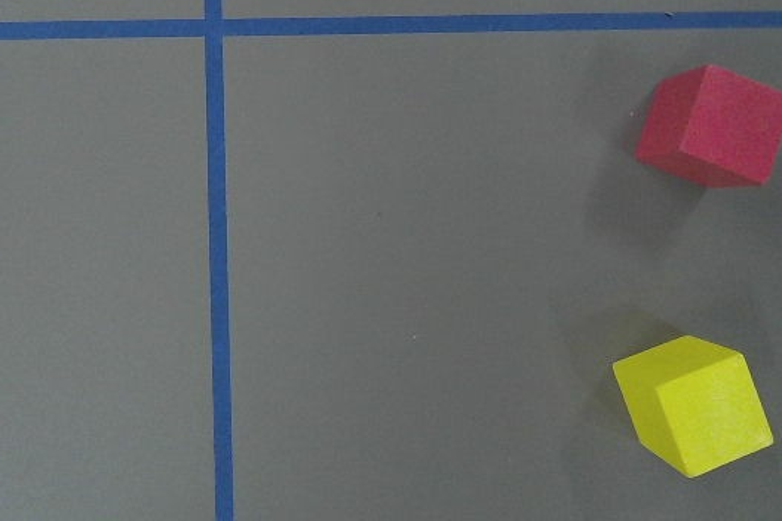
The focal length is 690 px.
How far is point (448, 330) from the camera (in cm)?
39.3
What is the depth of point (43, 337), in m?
0.38
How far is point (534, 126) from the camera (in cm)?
40.0
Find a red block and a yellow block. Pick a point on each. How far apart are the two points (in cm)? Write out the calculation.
Red block: pixel (713, 131), depth ~ 35.3 cm
Yellow block: pixel (690, 395), depth ~ 34.5 cm
Offset across the image ~ 13.4 cm
Depth offset = 35.3 - 34.5 = 0.8 cm
Straight-line distance = sqrt(offset across the image**2 + depth offset**2) = sqrt(13.4**2 + 0.8**2) = 13.4 cm
